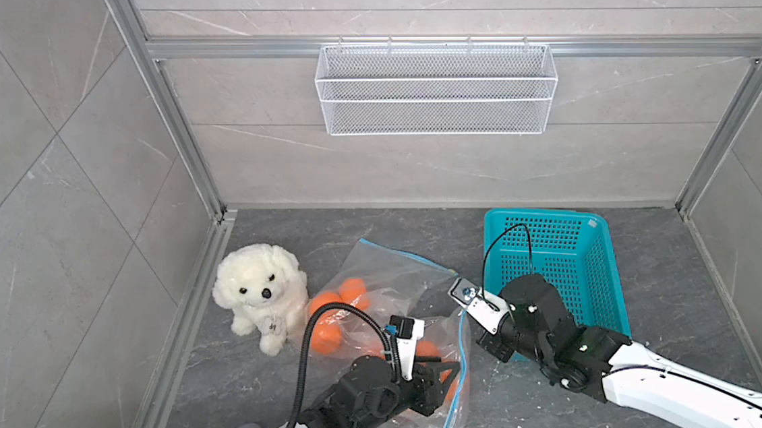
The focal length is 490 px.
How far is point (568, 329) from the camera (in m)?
0.633
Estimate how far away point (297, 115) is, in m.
1.058
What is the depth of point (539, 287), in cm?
62.3
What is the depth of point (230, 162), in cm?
116.1
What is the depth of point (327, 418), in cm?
66.2
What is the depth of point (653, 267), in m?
1.115
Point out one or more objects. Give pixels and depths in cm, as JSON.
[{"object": "white plush dog toy", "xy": [264, 286], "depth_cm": 86.1}]
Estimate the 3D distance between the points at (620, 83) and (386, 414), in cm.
79.8
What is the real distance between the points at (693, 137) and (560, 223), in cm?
36.5
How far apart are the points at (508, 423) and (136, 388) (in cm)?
71.6
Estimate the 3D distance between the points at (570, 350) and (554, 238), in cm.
53.5
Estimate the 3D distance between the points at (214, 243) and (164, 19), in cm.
51.0
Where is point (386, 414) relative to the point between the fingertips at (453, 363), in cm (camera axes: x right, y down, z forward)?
-10.2, 4.5, -11.6
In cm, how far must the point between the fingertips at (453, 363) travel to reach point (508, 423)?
18.0
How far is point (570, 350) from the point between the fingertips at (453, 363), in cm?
25.3
